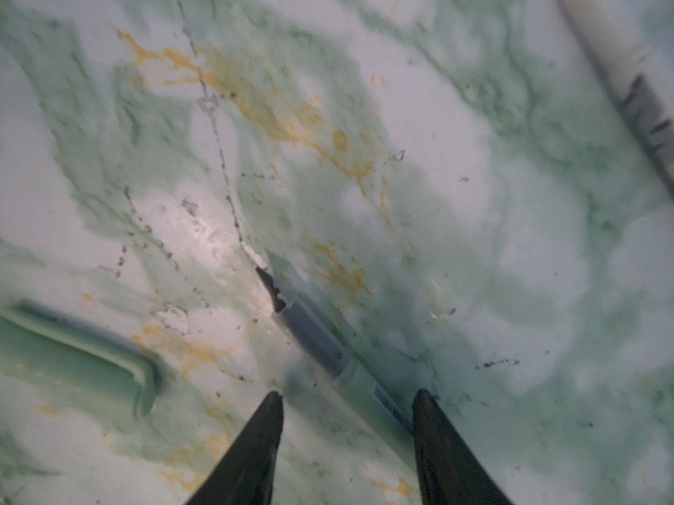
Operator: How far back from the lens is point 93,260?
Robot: Depth: 0.091 m.
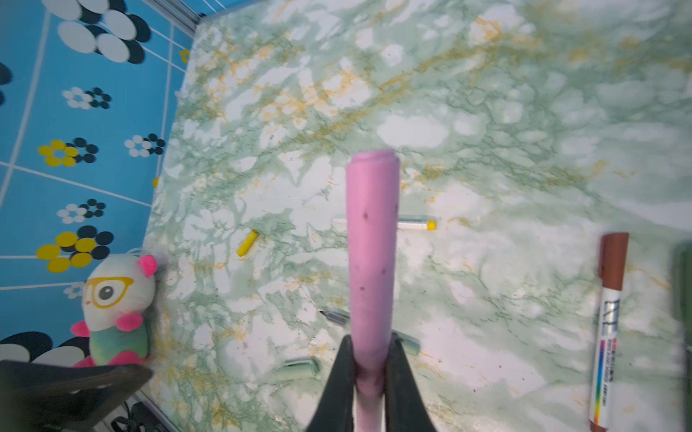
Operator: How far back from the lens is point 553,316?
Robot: Depth: 0.202 m.
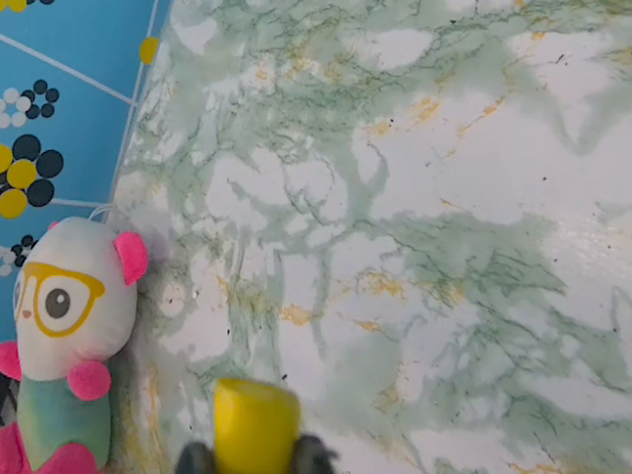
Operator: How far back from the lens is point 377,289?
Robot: Depth: 0.371 m.
